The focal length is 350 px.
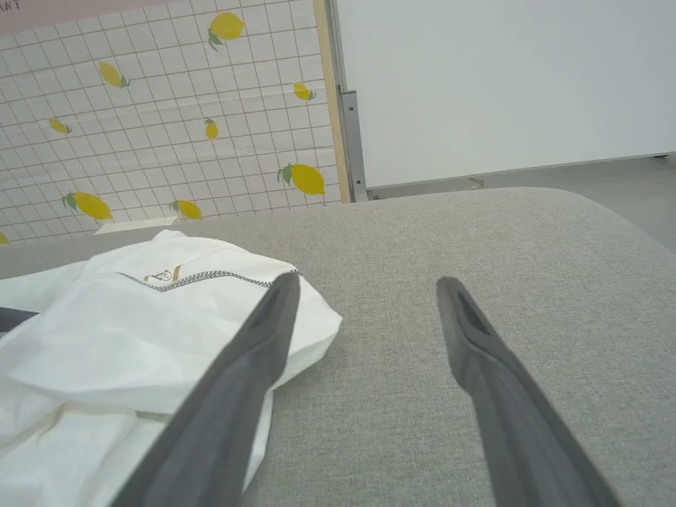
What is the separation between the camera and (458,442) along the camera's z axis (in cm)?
18.1

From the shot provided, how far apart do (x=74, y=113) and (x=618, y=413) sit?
109.4 centimetres

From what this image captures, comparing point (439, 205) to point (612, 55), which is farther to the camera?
point (612, 55)

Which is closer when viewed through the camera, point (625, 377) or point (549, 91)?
point (625, 377)

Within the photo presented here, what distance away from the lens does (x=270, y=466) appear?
0.182 m

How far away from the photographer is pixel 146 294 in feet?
0.684

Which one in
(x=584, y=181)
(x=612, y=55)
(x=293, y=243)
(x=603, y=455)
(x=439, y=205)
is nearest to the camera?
(x=603, y=455)

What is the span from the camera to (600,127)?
1032 millimetres

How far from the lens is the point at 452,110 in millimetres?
1010

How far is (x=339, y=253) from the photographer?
13.00 inches

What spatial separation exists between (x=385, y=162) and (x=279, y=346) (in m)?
1.073

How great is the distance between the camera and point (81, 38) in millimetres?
738

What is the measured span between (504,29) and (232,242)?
0.960m

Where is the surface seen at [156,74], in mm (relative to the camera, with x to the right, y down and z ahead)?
(-404, -401, 782)

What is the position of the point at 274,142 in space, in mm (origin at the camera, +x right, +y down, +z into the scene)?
(-155, -276, 870)

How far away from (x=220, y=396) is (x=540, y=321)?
0.240 metres

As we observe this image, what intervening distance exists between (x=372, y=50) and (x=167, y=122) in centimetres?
55.9

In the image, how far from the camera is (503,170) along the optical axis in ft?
3.682

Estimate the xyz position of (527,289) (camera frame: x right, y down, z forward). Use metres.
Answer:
(0.150, 0.028, 0.267)

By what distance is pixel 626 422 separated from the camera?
17.9 cm

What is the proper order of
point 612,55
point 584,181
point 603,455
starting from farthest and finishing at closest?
point 584,181, point 612,55, point 603,455

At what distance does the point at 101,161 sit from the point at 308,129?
1.747ft
